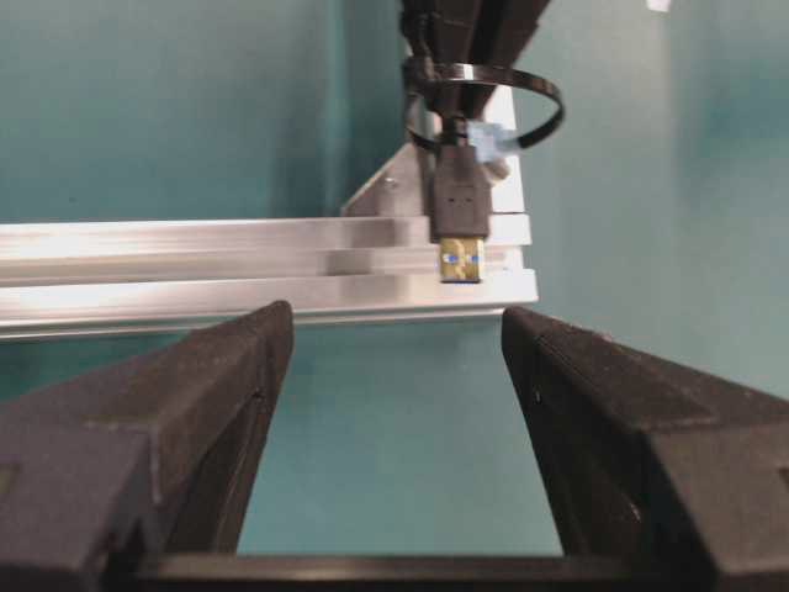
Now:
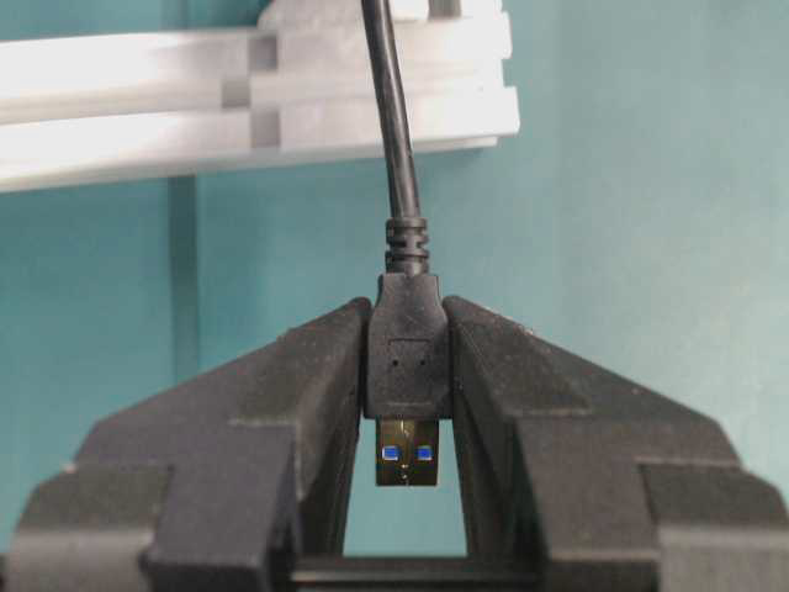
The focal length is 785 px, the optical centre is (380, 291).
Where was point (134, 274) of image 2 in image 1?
hidden
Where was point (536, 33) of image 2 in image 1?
[546, 232]
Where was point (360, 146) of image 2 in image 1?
[414, 307]
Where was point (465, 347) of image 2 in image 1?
on the gripper
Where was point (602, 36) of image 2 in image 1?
[596, 235]
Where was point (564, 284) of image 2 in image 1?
hidden
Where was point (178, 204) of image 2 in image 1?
hidden
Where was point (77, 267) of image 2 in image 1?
hidden
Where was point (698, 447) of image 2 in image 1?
on the gripper
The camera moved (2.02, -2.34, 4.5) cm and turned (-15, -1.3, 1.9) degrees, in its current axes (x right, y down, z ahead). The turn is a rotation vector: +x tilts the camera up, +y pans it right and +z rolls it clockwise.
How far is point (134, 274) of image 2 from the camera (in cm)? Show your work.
Match in image 1: hidden, so can't triangulate
Depth ≈ 21.0 cm
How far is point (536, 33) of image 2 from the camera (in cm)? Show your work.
Match in image 1: (546, 232)
Lens distortion: small
Corrected for the turn = (546, 232) rotated by (15, 1.3, -1.9) degrees = (569, 9)
Disparity in x = 569 − 536 = 33 px
Pixels from centre = 569 − 380 = 189 px
Depth = (focal length × move right − pixels from centre × move ahead) ÷ disparity = (785 × 2.02 − 189 × 4.5) ÷ 33 = (1585.7 − 850.5) ÷ 33 = 735.2 ÷ 33 = 22.3 cm
